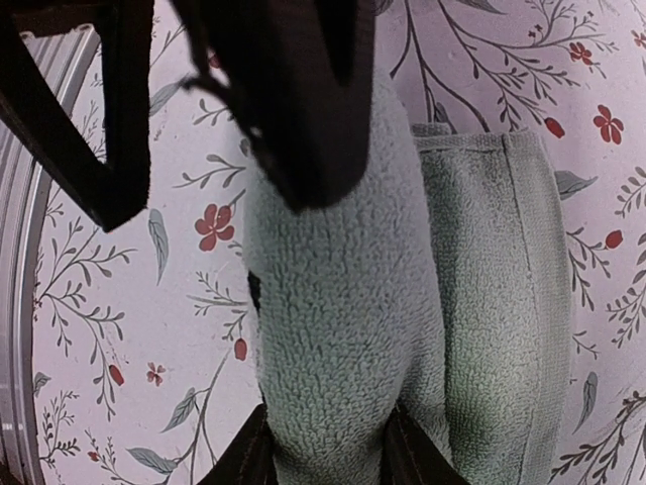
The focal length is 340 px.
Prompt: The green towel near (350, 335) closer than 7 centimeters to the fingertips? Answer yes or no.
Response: yes

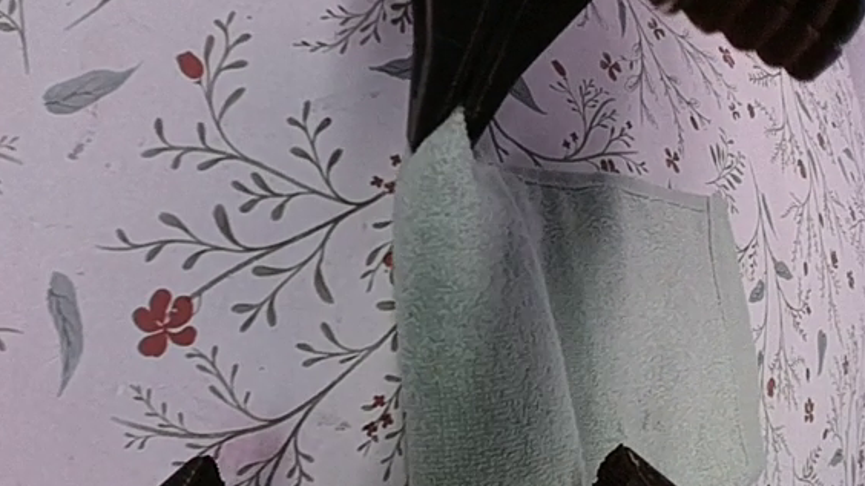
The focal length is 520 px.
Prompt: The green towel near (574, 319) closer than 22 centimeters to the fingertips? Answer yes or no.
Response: yes

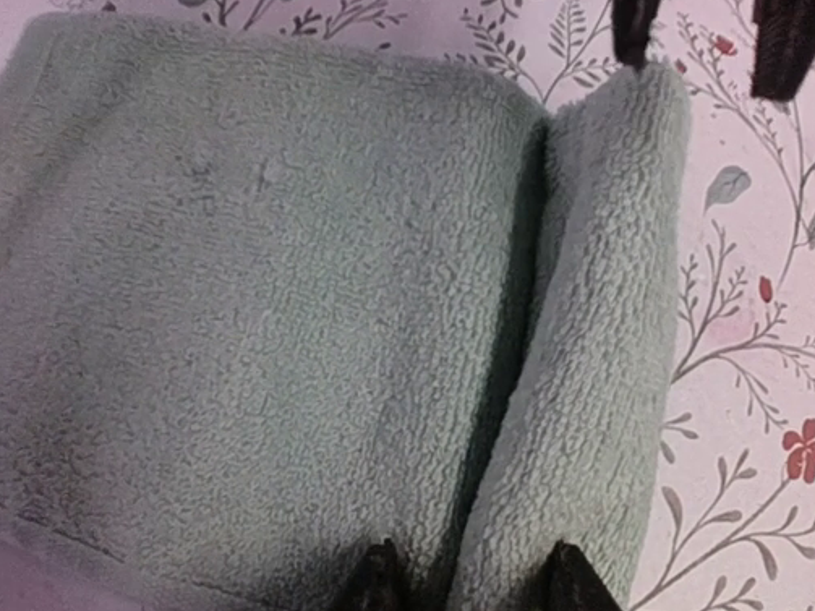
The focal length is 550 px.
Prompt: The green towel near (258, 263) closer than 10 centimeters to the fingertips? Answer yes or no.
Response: yes

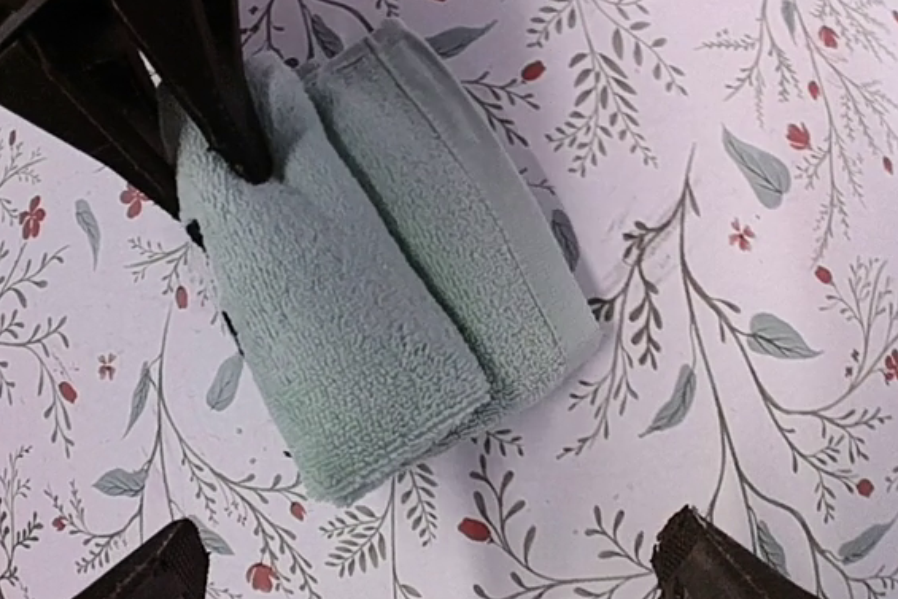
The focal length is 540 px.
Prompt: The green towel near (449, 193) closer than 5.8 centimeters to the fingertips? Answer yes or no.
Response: no

